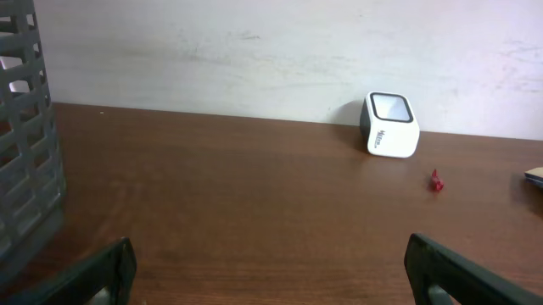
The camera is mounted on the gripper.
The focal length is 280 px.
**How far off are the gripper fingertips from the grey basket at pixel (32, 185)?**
approx. 10.8 inches

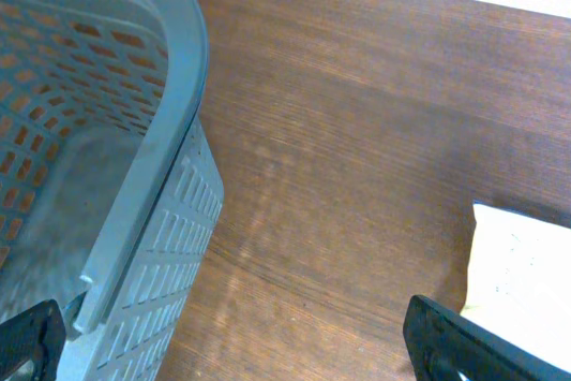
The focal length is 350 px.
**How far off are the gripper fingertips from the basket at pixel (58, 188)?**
approx. 16.3 inches

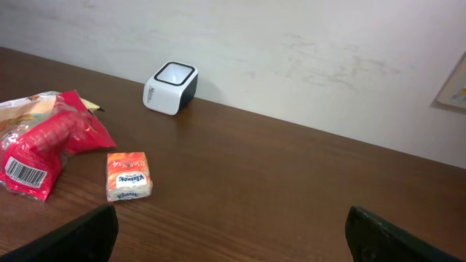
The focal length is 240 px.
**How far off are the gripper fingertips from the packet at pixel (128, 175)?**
approx. 9.8 inches

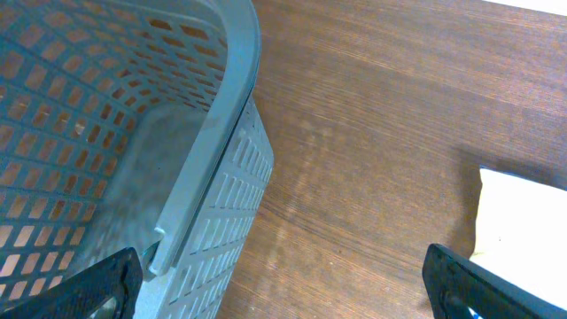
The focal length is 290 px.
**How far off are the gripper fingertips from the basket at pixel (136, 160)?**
approx. 16.2 inches

